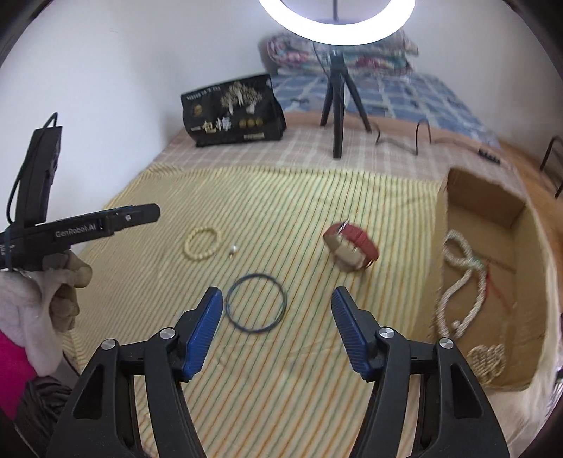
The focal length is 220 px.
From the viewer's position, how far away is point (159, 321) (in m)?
0.236

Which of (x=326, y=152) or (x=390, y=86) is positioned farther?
(x=390, y=86)

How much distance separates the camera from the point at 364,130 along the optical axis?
41.2 cm

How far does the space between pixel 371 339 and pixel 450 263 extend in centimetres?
21.6

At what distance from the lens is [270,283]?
24.2 centimetres

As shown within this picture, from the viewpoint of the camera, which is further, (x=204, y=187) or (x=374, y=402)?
(x=204, y=187)

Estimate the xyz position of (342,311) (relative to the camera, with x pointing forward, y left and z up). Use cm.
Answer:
(9.2, -3.0, -3.5)

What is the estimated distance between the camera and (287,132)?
453 mm

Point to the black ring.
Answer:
(256, 302)

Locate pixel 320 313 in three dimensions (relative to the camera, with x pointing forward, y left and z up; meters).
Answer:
(0.210, -0.045, -0.082)

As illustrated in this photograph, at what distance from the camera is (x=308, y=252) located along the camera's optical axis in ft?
0.842

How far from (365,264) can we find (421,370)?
0.521 feet

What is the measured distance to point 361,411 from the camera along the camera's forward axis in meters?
0.140

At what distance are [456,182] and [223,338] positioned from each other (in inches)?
14.41

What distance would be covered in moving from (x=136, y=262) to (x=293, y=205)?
0.268 m

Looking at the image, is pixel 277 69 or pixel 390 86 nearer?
pixel 390 86

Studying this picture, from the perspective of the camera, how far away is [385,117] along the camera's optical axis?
443 millimetres

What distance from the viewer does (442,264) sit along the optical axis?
0.147 metres
